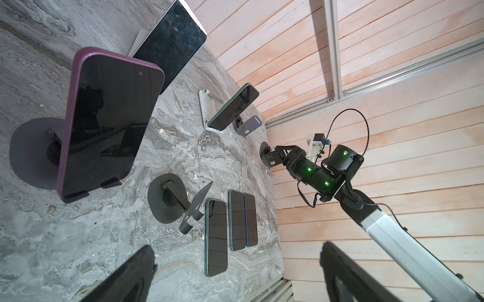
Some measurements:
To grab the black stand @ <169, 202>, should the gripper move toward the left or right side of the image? Left.
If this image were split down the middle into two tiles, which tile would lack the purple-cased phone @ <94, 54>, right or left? Right.
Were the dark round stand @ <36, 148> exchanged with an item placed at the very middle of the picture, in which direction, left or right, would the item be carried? Left.
